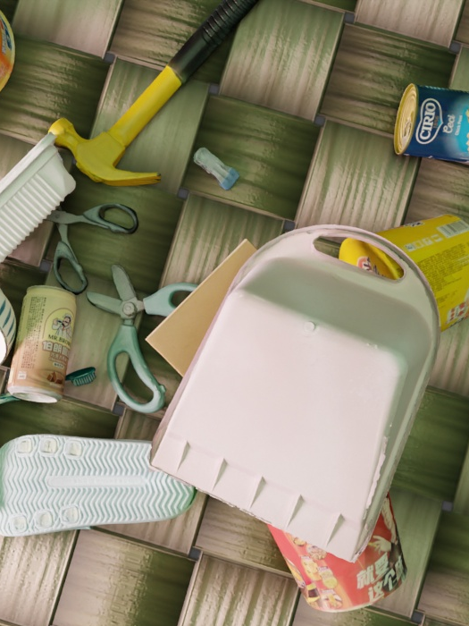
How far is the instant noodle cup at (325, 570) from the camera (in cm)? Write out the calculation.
Opposite edges: (289, 571), (401, 543)
Actual size ≈ 11.7 cm
Apparent size = √((401 - 289)² + (571 - 543)²) = 115 px
Focal length ≈ 820 px
Depth = focal length · actual size / apparent size = 820 · 11.7 / 115 = 83.4 cm
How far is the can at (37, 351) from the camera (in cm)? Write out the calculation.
Opposite edges: (53, 286), (32, 401)
Actual size ≈ 12.5 cm
Apparent size = √((53 - 32)² + (401 - 286)²) = 117 px
Depth = focal length · actual size / apparent size = 820 · 12.5 / 117 = 87.6 cm
